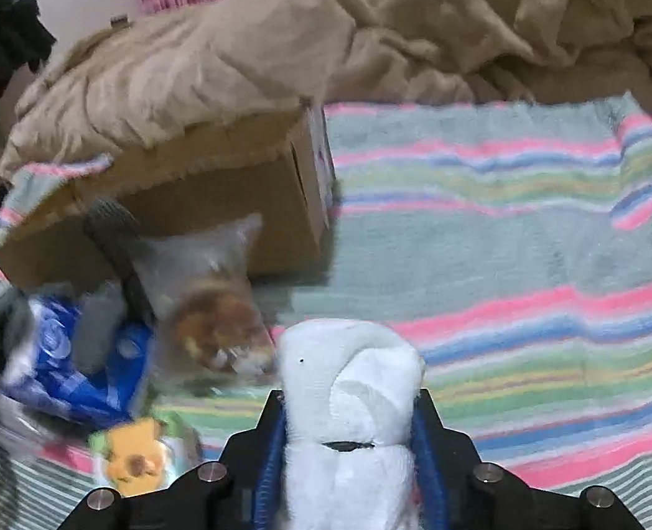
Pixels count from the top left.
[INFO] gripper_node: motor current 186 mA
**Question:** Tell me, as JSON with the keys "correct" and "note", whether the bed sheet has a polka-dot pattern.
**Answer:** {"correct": false, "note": "The bed sheet has stripes, not polka dots."}

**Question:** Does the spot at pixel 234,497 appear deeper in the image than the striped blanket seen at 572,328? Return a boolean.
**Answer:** False

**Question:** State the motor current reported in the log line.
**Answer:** The reported motor current is 186 mA.

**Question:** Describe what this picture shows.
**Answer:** A gripper holds a rolled white cloth above a striped bed sheet, with a cardboard box, several packets and a rumpled tan cover nearby.

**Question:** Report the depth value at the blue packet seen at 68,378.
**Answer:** Roughly 14.2 cm

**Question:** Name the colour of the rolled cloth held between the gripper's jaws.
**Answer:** White

